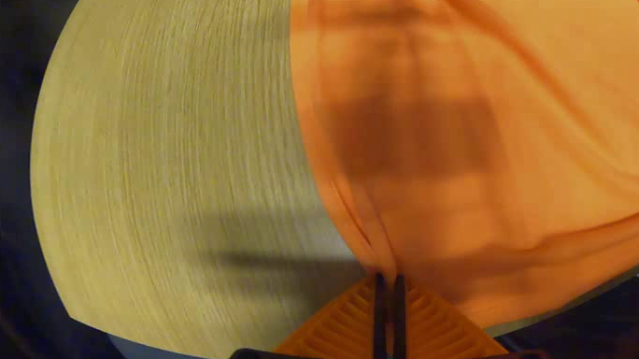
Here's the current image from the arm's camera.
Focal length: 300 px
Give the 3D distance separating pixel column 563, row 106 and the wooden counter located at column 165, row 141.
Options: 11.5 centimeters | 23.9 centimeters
23.9 centimeters

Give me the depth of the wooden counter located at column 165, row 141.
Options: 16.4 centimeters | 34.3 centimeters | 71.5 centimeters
16.4 centimeters

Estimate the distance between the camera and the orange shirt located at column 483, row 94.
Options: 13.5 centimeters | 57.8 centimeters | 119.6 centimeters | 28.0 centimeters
13.5 centimeters

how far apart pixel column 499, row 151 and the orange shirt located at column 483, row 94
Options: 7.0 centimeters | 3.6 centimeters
3.6 centimeters

